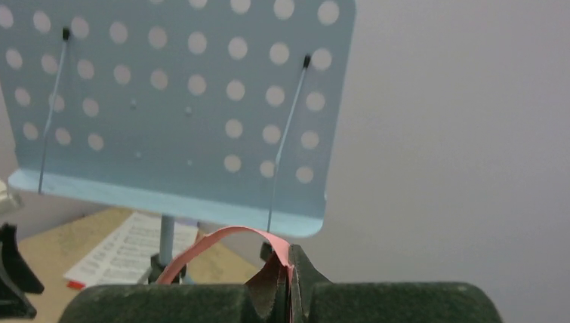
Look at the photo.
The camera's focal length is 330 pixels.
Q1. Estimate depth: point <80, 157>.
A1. Depth: 16.2 inches.

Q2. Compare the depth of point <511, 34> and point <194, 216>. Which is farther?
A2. Point <511, 34> is deeper.

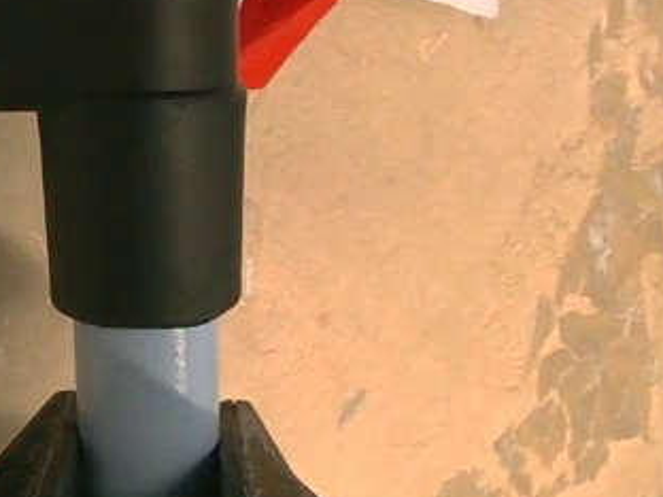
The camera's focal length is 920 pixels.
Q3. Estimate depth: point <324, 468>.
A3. Depth: 9.3 inches.

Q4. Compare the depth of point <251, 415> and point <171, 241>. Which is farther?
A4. Point <251, 415> is deeper.

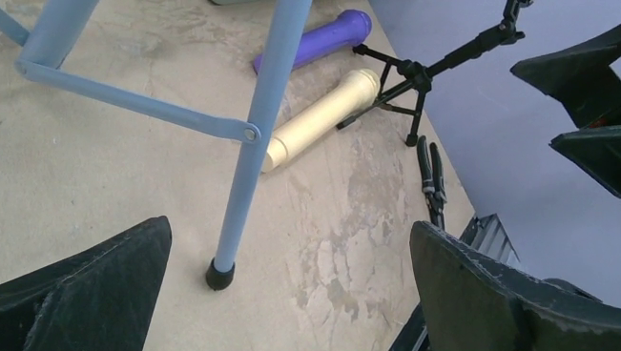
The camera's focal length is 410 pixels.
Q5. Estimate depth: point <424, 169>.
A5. Depth: 24.3 inches.

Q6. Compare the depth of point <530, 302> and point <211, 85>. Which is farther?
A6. Point <211, 85> is deeper.

